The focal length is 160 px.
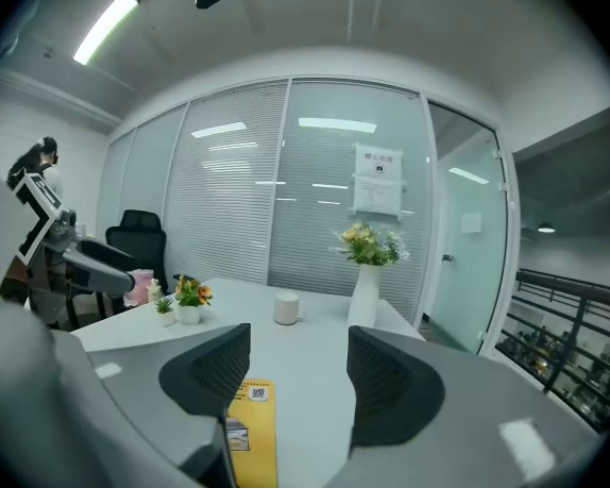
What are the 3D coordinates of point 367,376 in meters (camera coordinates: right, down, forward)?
(0.032, 0.066, 0.063)

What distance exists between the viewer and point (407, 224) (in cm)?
93.4

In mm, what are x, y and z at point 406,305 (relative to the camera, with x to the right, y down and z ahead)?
(693, 413, 951)

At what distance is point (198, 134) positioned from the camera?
1094 mm

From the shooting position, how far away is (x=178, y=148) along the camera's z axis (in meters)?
1.126

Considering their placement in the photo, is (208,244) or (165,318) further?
(208,244)

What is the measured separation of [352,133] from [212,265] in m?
1.379

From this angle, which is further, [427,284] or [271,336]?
[427,284]

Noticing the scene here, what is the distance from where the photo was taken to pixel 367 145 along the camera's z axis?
3.096 feet

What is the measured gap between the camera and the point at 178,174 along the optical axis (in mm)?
1131

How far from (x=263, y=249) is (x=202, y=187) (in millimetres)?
712

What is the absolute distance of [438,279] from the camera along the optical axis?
5.457 feet

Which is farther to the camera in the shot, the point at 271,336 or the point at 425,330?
the point at 425,330

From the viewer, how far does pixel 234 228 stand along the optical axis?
42.30 inches

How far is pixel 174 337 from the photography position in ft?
1.027

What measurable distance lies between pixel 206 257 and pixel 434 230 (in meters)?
1.631

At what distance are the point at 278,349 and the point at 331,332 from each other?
0.186m

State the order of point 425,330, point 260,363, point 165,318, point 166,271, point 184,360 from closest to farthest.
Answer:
point 184,360 < point 260,363 < point 165,318 < point 166,271 < point 425,330

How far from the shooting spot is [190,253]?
113.6 centimetres

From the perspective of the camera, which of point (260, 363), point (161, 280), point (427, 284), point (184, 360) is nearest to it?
point (184, 360)

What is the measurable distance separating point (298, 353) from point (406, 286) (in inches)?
35.78

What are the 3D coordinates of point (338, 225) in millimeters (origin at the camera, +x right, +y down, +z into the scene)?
(209, -113, 992)

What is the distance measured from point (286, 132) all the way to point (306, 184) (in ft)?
1.396
